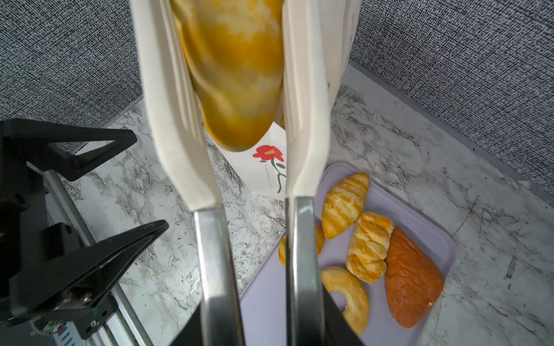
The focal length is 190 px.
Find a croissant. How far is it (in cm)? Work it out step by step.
Position in the image: (345, 199)
Edges: (332, 237), (353, 174)
Span in pixels = √((353 - 332)² + (237 - 174)²) = 66 px
Actual span ≈ 12.2 cm
Distance from the camera = focal length × actual span / span in pixels = 190 × 12.2 / 66 = 35.1 cm
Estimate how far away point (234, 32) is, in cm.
7.9
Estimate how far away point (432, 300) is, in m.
0.317
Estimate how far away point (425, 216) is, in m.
0.381
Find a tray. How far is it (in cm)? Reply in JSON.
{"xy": [264, 296], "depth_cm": 35.9}
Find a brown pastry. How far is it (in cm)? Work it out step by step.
Position in the image: (414, 280)
Edges: (386, 293), (426, 256)
Span in pixels = √((426 - 386)² + (293 - 256)²) = 54 px
Actual span ≈ 9.0 cm
Distance from the camera = focal length × actual span / span in pixels = 190 × 9.0 / 54 = 31.7 cm
